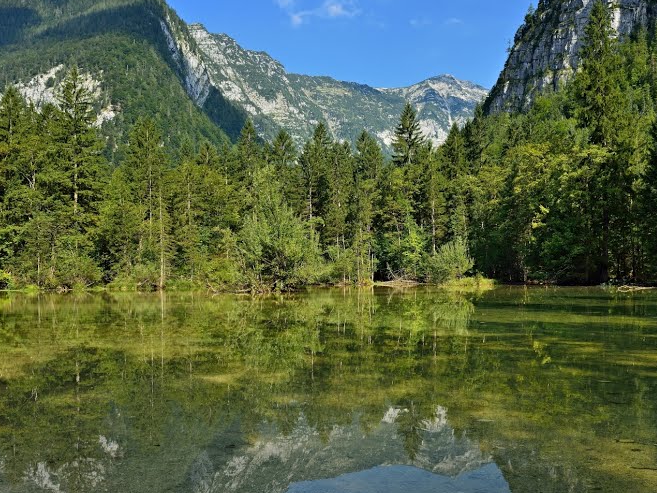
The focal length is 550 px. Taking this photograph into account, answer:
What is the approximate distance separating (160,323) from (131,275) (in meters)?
32.2

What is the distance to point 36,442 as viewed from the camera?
5.89 meters

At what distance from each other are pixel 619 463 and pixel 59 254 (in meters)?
48.0

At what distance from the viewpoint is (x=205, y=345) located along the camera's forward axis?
12.7m

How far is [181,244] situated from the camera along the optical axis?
2105 inches

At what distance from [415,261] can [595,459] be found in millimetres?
50131

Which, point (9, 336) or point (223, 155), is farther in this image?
point (223, 155)

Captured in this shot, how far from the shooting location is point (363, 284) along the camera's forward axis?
171ft

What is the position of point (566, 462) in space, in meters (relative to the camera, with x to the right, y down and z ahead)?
(2.10, 1.91, 4.52)

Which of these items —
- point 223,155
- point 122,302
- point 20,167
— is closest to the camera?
point 122,302

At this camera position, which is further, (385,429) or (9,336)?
(9,336)

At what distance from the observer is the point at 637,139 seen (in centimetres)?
4560

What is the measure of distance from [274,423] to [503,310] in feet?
53.4

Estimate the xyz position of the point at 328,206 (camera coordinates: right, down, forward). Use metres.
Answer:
(0.20, -4.52, 63.59)

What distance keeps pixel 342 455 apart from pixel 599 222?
40.2 metres

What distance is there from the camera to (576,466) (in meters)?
4.42

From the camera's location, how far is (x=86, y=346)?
42.7ft

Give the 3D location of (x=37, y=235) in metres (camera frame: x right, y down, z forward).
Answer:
(-22.29, -0.73, 46.06)

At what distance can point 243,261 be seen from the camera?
123 ft

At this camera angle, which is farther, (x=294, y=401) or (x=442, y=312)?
(x=442, y=312)

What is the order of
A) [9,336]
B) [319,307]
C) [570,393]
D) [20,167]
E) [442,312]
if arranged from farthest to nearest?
1. [20,167]
2. [319,307]
3. [442,312]
4. [9,336]
5. [570,393]

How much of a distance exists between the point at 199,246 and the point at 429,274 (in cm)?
2313

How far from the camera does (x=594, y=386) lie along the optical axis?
7214mm
